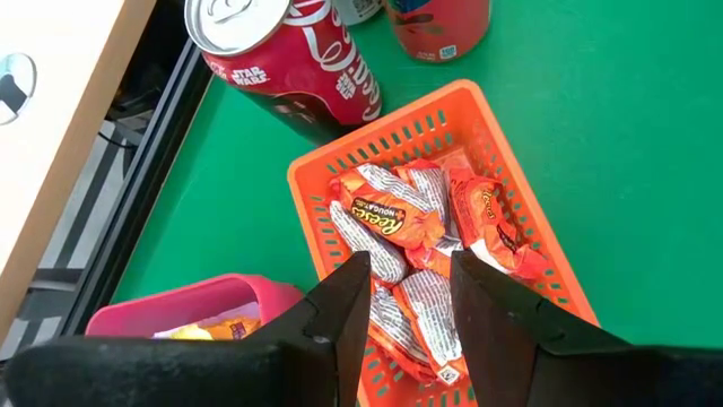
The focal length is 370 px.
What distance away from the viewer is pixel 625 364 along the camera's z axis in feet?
0.135

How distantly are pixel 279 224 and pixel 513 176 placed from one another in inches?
6.62

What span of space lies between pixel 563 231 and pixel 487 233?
6.1 cm

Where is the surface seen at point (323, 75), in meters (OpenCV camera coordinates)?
(-0.020, -0.065, 0.179)

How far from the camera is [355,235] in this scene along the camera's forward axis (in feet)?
0.710

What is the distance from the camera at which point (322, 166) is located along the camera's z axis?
213 millimetres

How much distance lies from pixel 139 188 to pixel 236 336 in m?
0.160

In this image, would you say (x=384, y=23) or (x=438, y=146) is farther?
(x=384, y=23)

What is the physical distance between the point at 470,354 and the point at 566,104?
0.194 metres

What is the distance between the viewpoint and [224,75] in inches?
6.58

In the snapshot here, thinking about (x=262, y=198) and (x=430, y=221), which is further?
(x=262, y=198)

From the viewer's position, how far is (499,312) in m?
0.071

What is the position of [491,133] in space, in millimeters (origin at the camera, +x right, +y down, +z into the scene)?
(62, -36, 178)

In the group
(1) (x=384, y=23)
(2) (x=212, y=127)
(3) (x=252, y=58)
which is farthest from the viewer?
(2) (x=212, y=127)

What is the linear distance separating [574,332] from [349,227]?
6.42 inches

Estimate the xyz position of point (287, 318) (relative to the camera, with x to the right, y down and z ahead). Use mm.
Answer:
(-14, 20, 66)

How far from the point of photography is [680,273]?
0.193 m

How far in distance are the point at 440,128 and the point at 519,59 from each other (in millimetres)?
80

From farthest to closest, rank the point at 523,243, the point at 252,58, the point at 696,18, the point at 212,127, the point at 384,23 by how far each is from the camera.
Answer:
the point at 212,127 > the point at 384,23 > the point at 696,18 > the point at 523,243 > the point at 252,58

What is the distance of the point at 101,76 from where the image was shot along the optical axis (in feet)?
1.096

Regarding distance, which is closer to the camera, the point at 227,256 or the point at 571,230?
the point at 571,230

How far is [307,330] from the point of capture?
0.199ft

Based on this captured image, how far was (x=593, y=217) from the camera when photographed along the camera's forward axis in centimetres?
20.9
